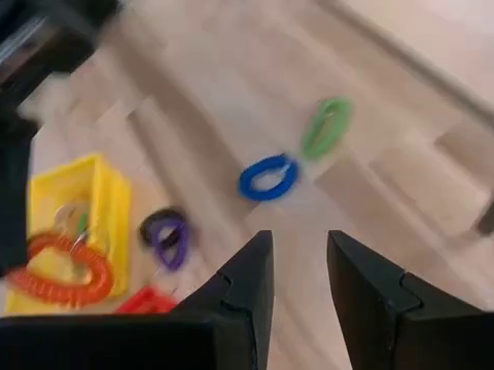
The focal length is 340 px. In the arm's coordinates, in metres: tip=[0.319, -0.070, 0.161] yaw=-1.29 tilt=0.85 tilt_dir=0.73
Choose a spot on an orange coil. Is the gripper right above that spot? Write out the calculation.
Orange coil: at (72, 294)
Spot straight below the gripper: (388, 286)
Gap right in the picture ≈ -0.112 m
Gap up in the picture ≈ -0.014 m
Picture right, in the arm's axes = (cos(yaw), sin(yaw)) = (cos(-1.29), sin(-1.29)) = (0.277, -0.961)
Picture up, in the arm's axes = (-sin(yaw), cos(yaw)) = (0.961, 0.277)
Move = gap right × picture right + gap up × picture up = -0.112 × (0.277, -0.961) + (-0.014) × (0.961, 0.277) = (-0.044, 0.104) m
New position = tip + move = (0.319, -0.070) + (-0.044, 0.104) = (0.275, 0.034) m
Length of the move = √((-0.044)² + 0.104²) = 0.113 m
Lined up (within 0.02 m)? 0.113 ≥ 0.02, so no
